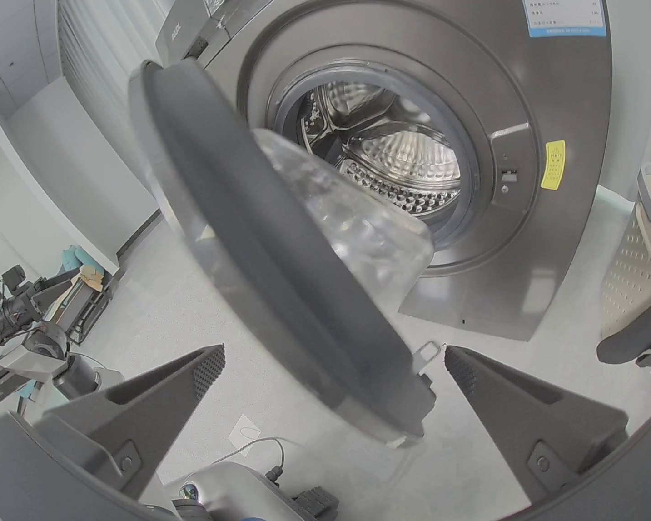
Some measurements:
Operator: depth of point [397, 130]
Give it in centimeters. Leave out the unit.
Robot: 50.8
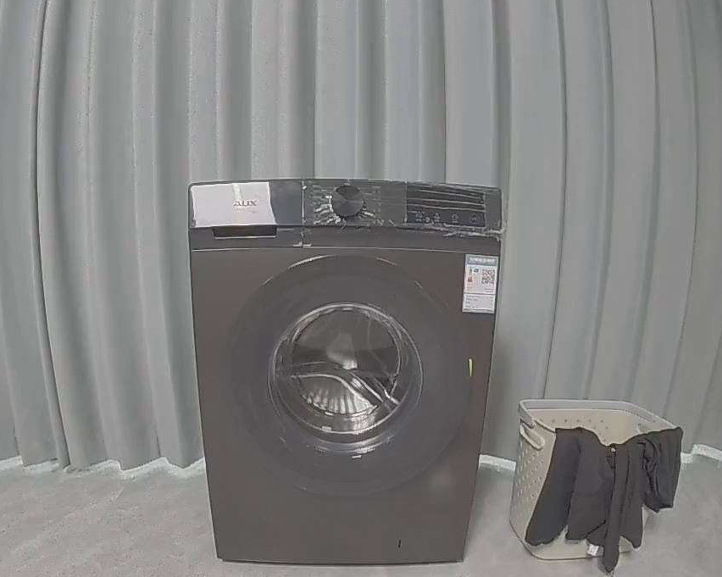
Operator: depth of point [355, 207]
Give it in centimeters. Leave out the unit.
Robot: 81.2
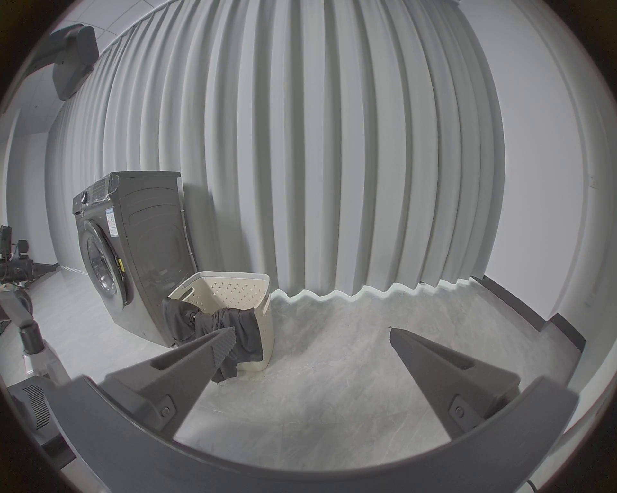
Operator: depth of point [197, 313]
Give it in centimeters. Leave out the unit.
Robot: 47.0
